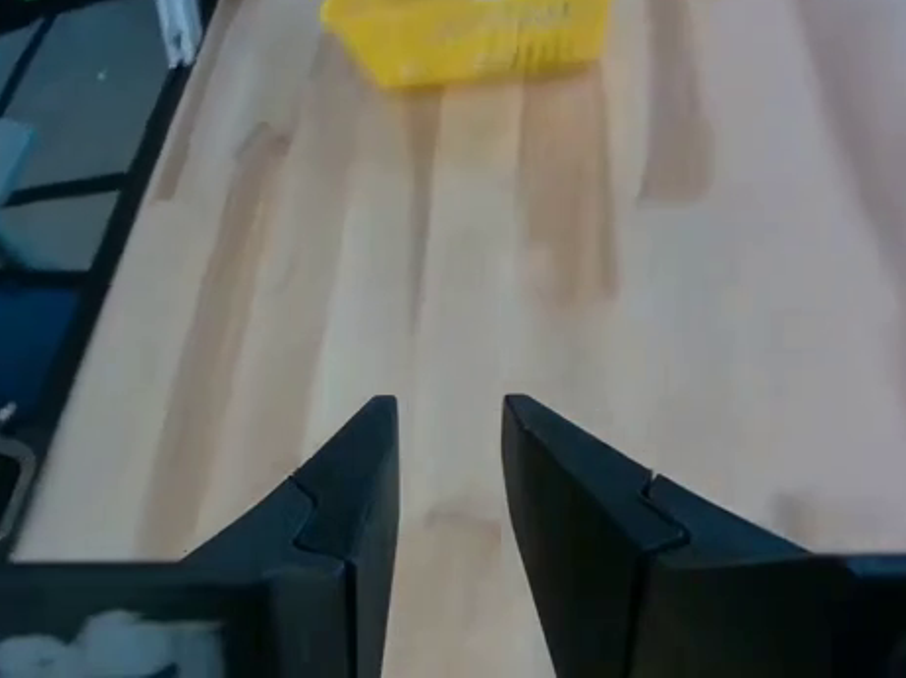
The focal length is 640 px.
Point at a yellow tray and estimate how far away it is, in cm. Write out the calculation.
Location: (427, 32)
Endpoints: (329, 28), (604, 28)
Span in the image = 604 - 329 = 275 px
Real span ≈ 13.7 cm
Distance = focal length · real span / span in the image = 640 · 13.7 / 275 = 31.9 cm
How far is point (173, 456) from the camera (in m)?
0.29
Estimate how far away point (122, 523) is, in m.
0.28
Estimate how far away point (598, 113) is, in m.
0.32
